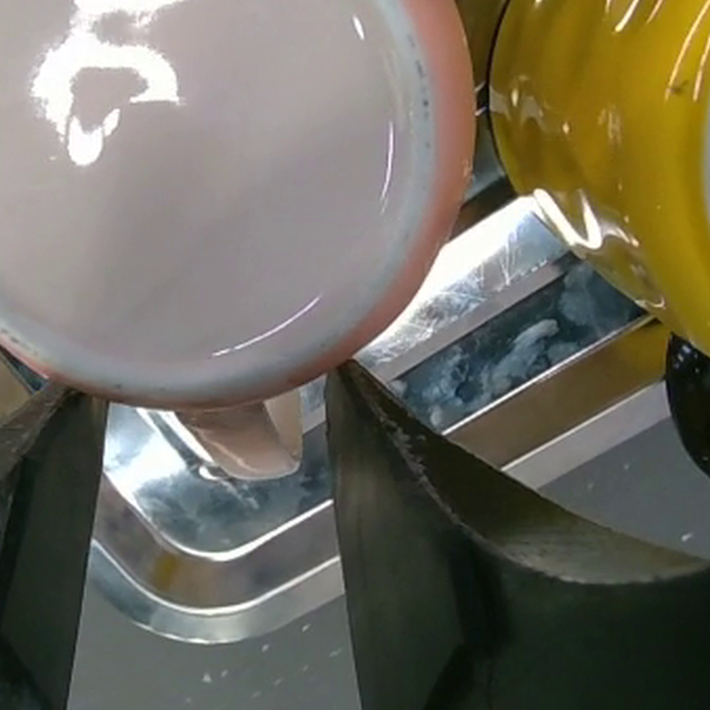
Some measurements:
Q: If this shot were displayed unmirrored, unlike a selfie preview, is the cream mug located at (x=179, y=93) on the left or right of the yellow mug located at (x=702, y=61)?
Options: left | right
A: left
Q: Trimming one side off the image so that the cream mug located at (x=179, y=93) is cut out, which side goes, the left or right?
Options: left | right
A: left
